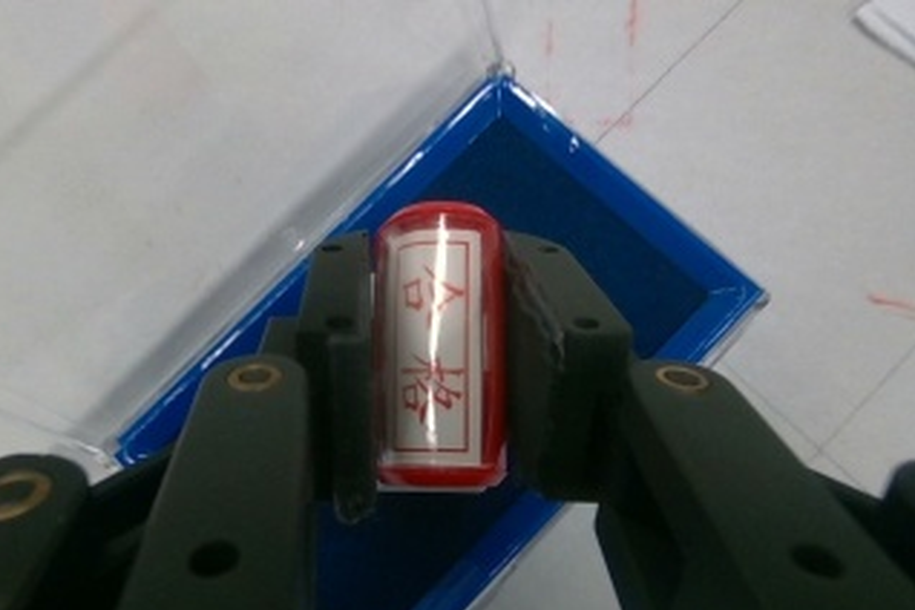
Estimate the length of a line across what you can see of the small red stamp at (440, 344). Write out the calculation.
Actual span ≈ 4.8 cm
Opposite edges: (440, 202), (440, 490)
Apparent span = 490 - 202 = 288 px
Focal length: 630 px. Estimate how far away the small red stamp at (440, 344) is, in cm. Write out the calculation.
Distance from the camera = focal length × actual span / apparent span = 630 × 4.8 / 288 = 10.5 cm
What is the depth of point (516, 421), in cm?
10.1
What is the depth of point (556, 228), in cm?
14.9
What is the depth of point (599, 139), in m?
0.166
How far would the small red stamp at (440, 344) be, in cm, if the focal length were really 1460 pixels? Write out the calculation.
Distance from the camera = focal length × actual span / apparent span = 1460 × 4.8 / 288 = 24.3 cm
